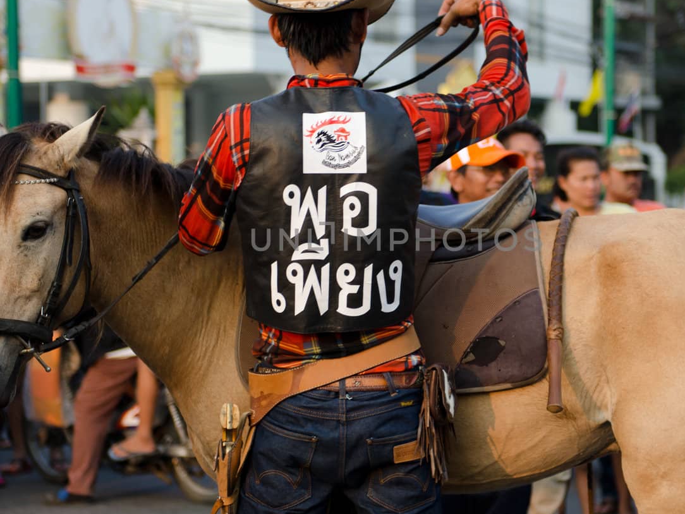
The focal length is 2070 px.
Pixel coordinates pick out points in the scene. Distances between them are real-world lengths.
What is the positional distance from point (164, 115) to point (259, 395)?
3150 centimetres

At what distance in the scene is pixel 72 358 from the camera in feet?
51.3

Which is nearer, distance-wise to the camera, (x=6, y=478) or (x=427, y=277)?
(x=427, y=277)

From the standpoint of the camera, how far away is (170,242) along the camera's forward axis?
6429 mm

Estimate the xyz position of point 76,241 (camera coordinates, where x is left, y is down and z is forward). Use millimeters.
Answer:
(801, -46, 6245)

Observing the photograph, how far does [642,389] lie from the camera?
6179 millimetres

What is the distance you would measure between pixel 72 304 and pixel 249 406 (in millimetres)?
630

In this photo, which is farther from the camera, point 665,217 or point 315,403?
point 665,217

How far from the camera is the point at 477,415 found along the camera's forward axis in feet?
20.9

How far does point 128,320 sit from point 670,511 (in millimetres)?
1855

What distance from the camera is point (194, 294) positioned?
6703mm

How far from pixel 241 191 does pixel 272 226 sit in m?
0.14

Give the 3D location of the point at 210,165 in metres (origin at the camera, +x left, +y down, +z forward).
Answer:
(0.36, -0.25, 5.64)

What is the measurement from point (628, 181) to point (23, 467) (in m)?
5.86

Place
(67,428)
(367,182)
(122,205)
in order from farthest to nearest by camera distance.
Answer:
(67,428)
(122,205)
(367,182)

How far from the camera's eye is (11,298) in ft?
19.4

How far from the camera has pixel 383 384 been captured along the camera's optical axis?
566cm

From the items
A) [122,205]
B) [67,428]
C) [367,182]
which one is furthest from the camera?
[67,428]

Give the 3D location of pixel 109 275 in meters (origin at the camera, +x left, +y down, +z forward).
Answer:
(0.74, 0.06, 6.59)

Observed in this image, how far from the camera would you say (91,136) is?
630 cm

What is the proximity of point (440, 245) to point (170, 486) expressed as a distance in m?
9.85

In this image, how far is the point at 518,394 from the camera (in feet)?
20.8

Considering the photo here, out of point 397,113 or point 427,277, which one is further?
point 427,277
